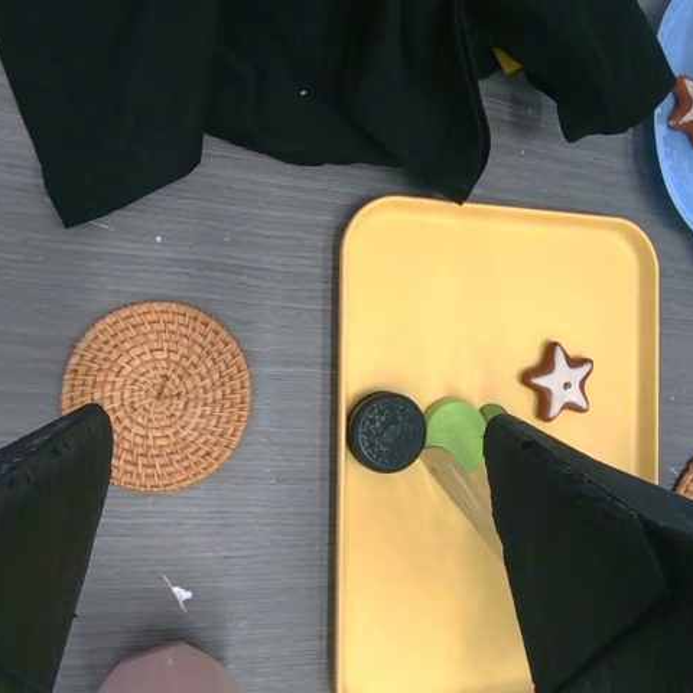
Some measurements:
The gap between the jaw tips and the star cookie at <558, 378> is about 0.283 m.
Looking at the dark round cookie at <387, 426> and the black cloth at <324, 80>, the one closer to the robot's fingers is the dark round cookie.
